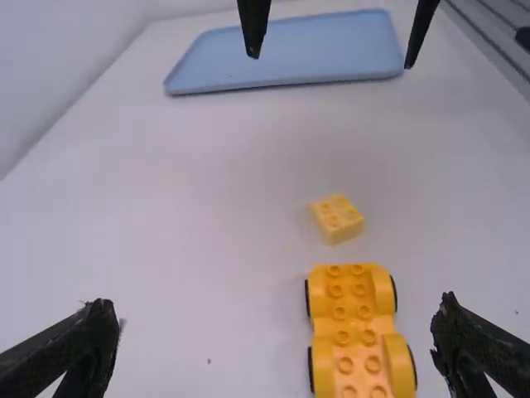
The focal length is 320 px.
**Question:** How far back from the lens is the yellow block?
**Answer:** Approximately 0.268 meters.

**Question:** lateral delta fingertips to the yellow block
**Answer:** Right 0.055 meters.

